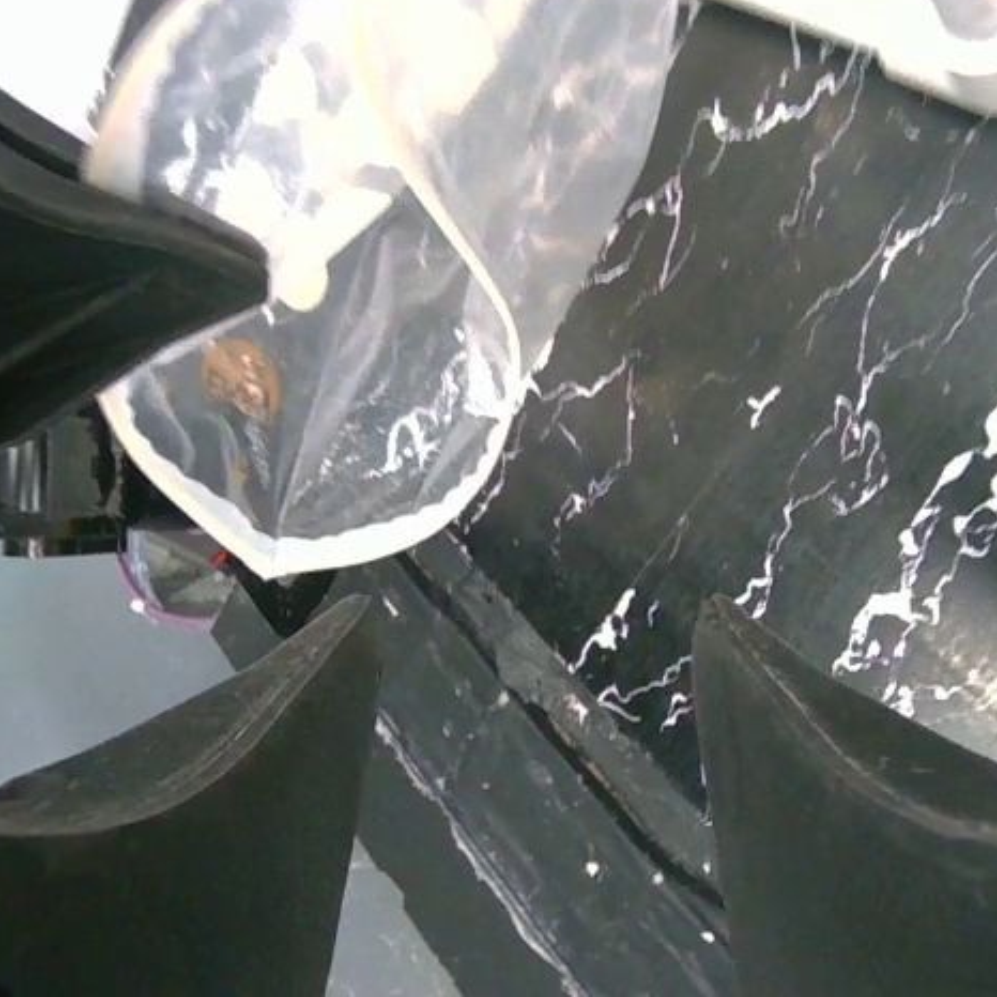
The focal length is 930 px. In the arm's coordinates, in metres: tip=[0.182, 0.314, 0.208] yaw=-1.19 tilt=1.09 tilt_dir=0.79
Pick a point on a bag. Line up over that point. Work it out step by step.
Bag: pixel (281, 67)
Where the gripper would land: (887, 585)
Gap right in the picture ~ -0.062 m
Gap up in the picture ~ 0.110 m
Picture right, in the arm's axes = (cos(yaw), sin(yaw)) = (cos(-1.19), sin(-1.19)) = (0.372, -0.928)
Picture up, in the arm's axes = (-sin(yaw), cos(yaw)) = (0.928, 0.372)
Move = gap right * picture right + gap up * picture up = -0.062 * (0.372, -0.928) + 0.110 * (0.928, 0.372) = (0.079, 0.098) m
Target = tip + move = (0.182, 0.314) + (0.079, 0.098) = (0.261, 0.412) m
Length of the move = sqrt(0.079**2 + 0.098**2) = 0.126 m
Lined up before moving (within 0.02 m)? 0.126 >= 0.02, so no
